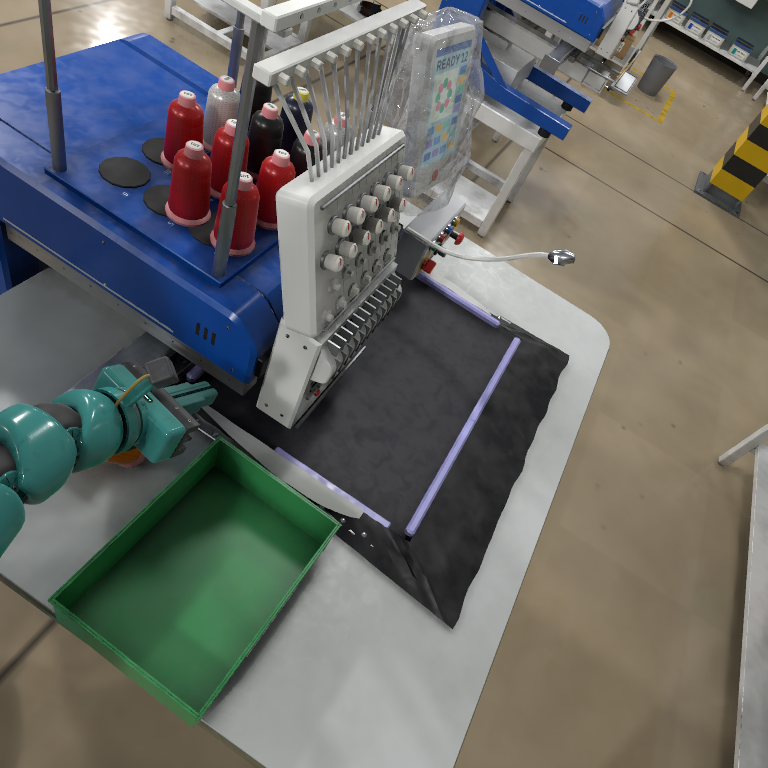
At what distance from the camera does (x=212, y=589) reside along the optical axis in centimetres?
85.0

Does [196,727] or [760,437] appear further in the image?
[760,437]

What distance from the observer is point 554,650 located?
77.69 inches

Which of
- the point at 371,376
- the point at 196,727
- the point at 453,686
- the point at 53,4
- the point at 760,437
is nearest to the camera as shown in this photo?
the point at 453,686

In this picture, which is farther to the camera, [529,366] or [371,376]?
[529,366]

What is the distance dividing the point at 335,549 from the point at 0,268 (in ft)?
2.471

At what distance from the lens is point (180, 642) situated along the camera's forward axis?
798 millimetres

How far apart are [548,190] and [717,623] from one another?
264.6 cm

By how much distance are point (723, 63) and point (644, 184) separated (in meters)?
4.119

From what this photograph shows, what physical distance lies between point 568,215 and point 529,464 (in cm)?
293.5

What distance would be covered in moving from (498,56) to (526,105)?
26.6 cm

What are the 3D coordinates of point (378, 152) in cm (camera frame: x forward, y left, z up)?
(79.3, 0.7, 30.2)

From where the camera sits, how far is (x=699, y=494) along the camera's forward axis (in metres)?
2.627

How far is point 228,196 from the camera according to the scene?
0.758 m

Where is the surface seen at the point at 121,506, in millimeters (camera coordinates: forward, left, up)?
(882, 381, -178)

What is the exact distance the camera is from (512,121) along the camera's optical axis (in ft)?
9.261

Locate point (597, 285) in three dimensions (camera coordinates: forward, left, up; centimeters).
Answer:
(336.0, -118.0, 54.4)

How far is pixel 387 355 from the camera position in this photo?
1223mm

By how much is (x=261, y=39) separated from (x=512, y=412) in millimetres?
832

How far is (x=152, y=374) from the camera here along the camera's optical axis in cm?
58.9

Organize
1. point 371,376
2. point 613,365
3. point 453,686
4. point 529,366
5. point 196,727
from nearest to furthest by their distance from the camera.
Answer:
point 453,686
point 371,376
point 529,366
point 196,727
point 613,365

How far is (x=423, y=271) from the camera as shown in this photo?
4.584 ft

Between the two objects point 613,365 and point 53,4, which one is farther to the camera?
point 53,4
